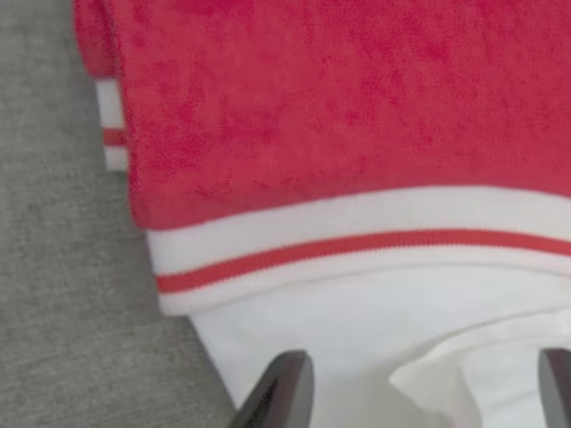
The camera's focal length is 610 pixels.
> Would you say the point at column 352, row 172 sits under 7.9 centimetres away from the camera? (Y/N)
N
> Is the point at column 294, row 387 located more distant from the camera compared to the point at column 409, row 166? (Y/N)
N
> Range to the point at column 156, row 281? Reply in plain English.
Roughly 12.4 centimetres from the viewpoint.
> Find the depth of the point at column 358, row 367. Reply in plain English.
12.8 centimetres.
